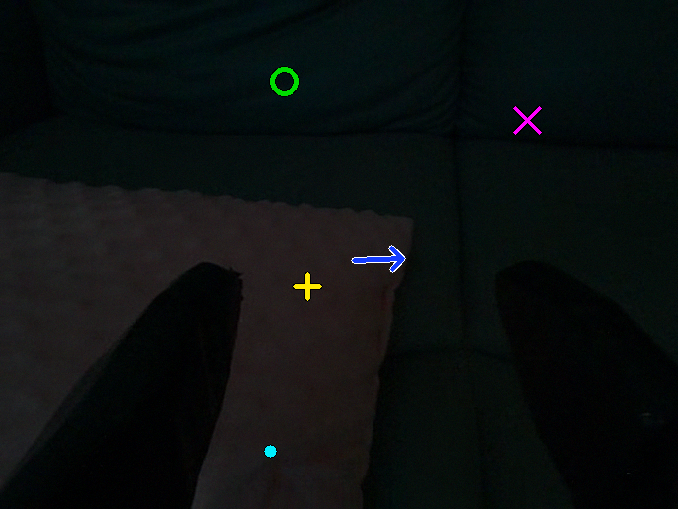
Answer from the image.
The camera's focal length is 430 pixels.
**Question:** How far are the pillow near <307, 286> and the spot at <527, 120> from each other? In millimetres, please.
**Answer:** 337 millimeters.

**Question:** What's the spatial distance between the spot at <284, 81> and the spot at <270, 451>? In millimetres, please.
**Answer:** 358 millimeters.

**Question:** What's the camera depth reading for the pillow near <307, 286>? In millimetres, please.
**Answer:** 208 millimeters.

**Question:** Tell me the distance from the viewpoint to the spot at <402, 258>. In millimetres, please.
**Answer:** 253 millimeters.

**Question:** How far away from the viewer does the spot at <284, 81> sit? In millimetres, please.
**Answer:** 419 millimeters.

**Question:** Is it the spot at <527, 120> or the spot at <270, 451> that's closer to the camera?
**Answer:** The spot at <270, 451>.

